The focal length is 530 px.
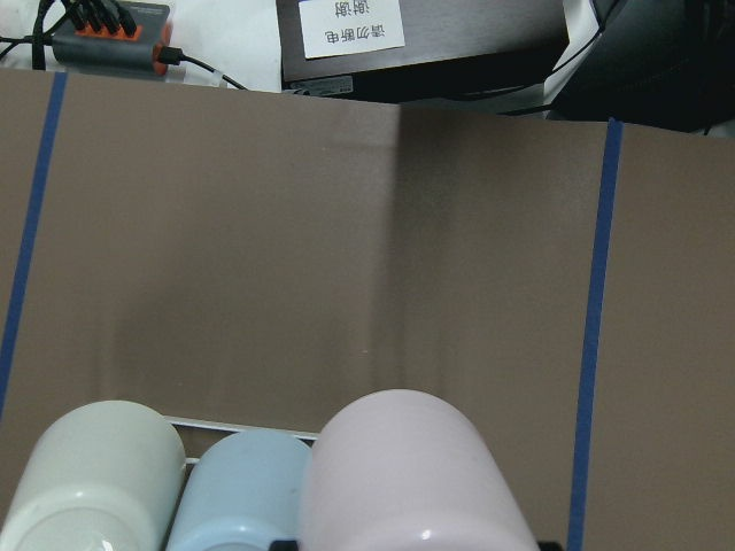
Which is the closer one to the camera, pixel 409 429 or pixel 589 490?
pixel 409 429

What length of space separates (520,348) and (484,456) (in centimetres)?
20.6

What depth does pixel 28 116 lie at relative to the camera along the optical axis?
0.387m

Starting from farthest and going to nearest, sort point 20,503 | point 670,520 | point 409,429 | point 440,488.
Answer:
point 670,520, point 20,503, point 409,429, point 440,488

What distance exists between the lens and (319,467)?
171mm

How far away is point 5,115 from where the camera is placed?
388 millimetres

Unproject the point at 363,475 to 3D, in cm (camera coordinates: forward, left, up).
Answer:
(15.2, 0.2, -5.8)

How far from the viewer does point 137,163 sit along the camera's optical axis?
0.382 metres

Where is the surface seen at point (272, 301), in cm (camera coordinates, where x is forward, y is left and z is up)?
(36.9, 6.7, -1.9)

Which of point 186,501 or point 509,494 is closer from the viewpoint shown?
point 509,494

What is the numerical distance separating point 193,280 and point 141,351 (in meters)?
0.060

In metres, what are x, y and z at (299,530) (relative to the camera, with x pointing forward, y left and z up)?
(0.160, 0.021, -0.078)

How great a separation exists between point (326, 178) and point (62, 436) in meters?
0.225

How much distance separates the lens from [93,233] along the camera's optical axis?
37.7cm

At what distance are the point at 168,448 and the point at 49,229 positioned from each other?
215 mm

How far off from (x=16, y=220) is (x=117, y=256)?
0.080 metres

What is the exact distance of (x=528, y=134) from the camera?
0.375m

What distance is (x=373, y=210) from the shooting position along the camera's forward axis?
1.225 ft

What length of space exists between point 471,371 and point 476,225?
3.96 inches

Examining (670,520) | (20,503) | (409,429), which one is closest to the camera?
(409,429)

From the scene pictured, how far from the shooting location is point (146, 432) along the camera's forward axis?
251 millimetres

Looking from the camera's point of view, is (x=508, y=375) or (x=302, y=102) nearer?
(x=508, y=375)

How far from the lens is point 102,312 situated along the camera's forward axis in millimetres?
371
